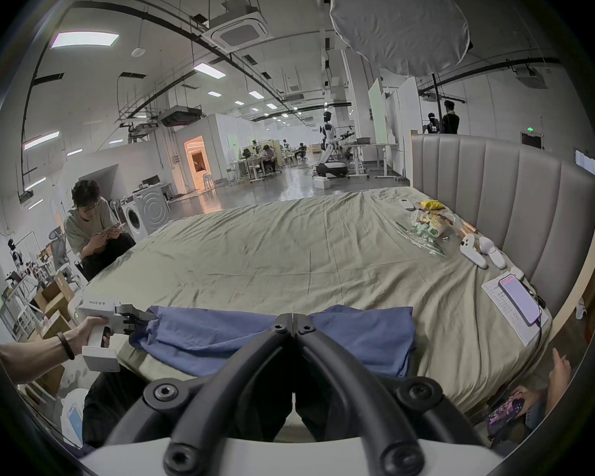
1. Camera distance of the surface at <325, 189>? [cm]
Approximately 319.4 centimetres
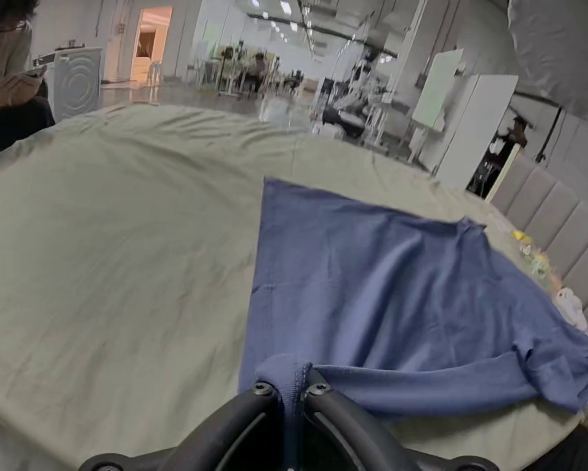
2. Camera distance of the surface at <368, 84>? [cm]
Approximately 344.9 centimetres
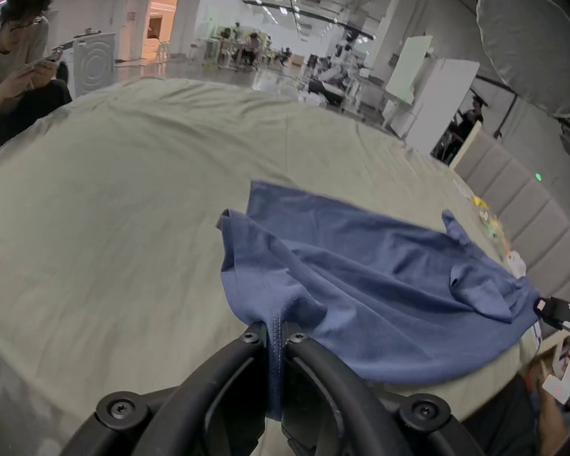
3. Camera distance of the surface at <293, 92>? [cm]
Approximately 352.2 centimetres
